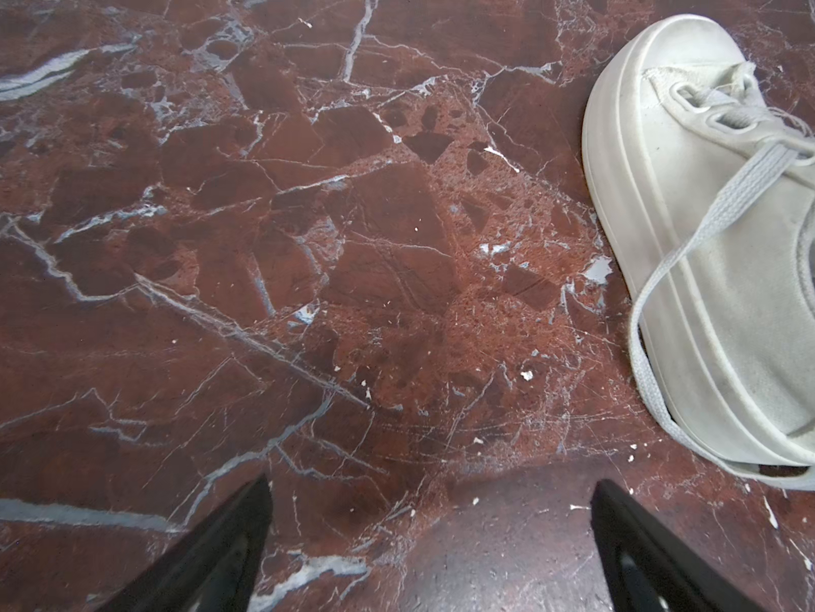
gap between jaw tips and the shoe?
About 17.4 cm
